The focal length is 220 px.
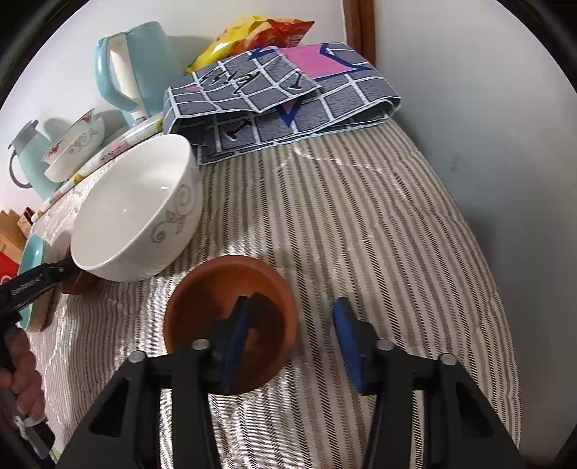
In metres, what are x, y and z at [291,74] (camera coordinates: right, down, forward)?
(-0.002, -0.198, 0.201)

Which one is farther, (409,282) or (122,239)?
(122,239)

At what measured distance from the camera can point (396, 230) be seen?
143mm

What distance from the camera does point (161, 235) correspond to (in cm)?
10.8

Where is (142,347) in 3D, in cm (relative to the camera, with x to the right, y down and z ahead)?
(-11.1, 7.4, 12.3)

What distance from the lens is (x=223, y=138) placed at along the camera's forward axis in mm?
200

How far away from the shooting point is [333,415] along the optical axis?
3.69 inches

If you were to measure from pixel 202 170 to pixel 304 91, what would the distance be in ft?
0.445

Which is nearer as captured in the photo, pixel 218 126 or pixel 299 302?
pixel 299 302

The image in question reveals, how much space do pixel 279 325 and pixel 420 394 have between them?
94 millimetres

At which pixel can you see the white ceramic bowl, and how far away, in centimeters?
(133, 224), 16.2 centimeters

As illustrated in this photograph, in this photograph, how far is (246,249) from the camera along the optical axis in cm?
15.1

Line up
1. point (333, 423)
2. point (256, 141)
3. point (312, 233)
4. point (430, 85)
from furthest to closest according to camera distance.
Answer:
point (430, 85) > point (256, 141) > point (312, 233) > point (333, 423)

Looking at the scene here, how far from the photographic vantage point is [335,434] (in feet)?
0.287

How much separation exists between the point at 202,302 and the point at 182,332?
0.021m

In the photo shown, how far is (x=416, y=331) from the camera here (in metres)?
0.110

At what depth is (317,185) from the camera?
17.1 centimetres

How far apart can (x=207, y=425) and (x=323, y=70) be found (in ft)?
0.992
